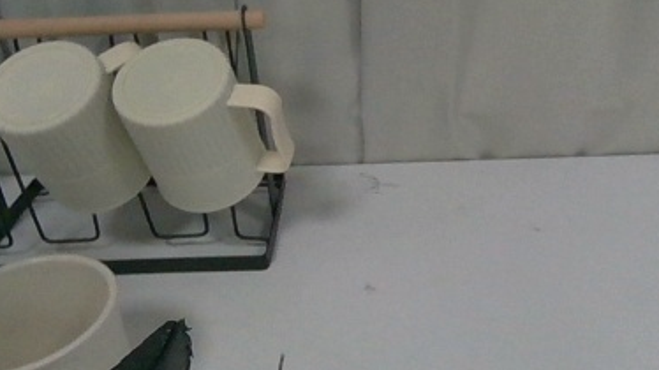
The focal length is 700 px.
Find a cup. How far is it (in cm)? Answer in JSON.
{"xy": [184, 106], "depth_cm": 42.4}
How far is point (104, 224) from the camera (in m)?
0.56
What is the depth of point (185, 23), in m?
0.48
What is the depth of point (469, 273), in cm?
51.7
